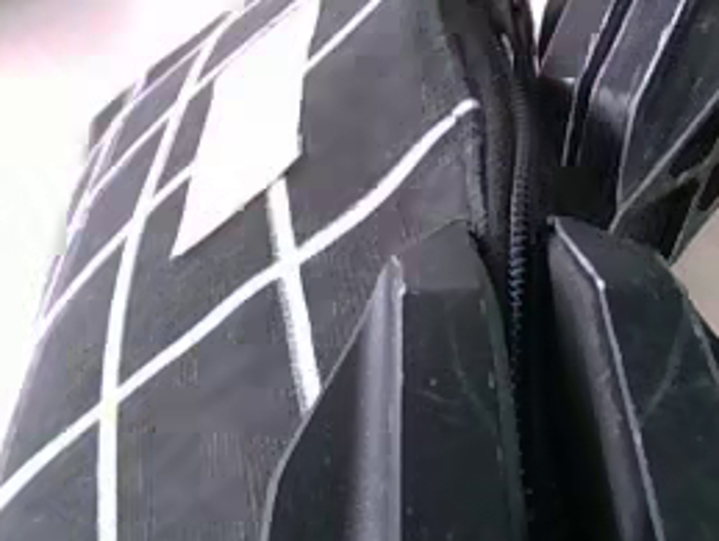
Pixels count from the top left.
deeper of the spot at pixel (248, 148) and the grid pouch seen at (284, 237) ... spot at pixel (248, 148)
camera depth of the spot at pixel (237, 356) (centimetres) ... 13
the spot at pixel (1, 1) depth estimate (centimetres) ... 37
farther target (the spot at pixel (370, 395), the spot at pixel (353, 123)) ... spot at pixel (353, 123)
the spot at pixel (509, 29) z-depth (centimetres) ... 14
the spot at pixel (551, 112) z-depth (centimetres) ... 13
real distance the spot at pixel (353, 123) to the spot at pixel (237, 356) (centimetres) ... 3
